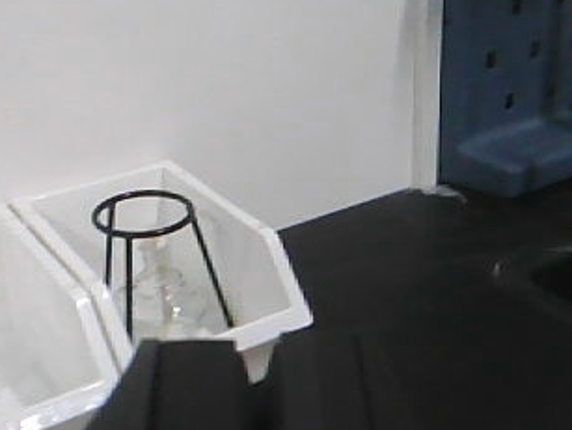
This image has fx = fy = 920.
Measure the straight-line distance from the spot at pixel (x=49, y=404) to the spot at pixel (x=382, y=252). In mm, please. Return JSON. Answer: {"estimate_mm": 418}
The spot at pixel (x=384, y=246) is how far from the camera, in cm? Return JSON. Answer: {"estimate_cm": 94.7}
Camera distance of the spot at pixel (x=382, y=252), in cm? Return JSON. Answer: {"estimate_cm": 93.5}
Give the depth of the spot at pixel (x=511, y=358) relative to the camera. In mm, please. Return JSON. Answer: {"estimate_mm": 771}
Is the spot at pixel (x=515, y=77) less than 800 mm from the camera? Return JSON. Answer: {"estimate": false}
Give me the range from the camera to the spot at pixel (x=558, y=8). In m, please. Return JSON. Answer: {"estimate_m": 1.067}
